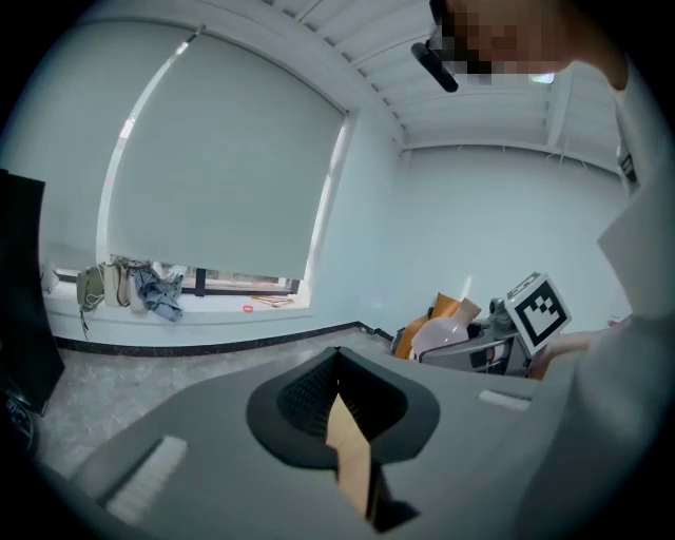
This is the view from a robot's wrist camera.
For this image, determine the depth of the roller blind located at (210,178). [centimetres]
85 centimetres.
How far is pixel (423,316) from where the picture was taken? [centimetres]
155 centimetres.
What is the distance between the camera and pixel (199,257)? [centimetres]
95 centimetres.
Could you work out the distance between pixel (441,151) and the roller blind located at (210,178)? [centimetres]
263 centimetres.
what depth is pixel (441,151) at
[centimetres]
164 centimetres.
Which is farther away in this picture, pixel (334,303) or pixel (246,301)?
Pixel (334,303).
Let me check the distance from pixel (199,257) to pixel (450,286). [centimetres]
237 centimetres.
